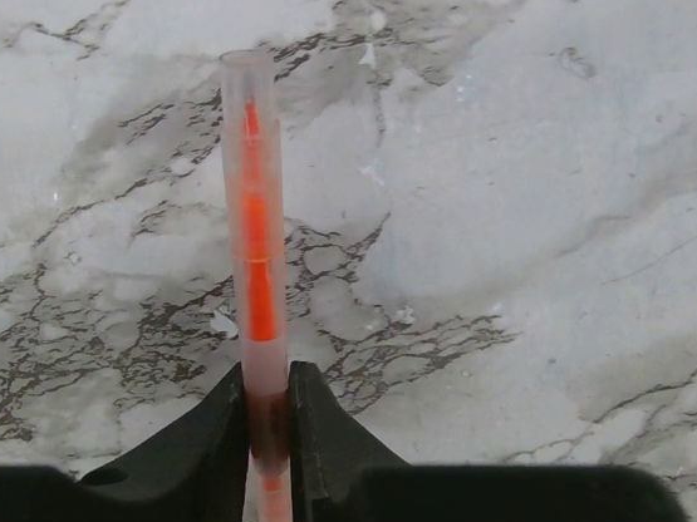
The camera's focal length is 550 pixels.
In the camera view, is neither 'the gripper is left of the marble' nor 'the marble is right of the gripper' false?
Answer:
yes
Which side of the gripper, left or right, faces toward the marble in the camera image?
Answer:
right
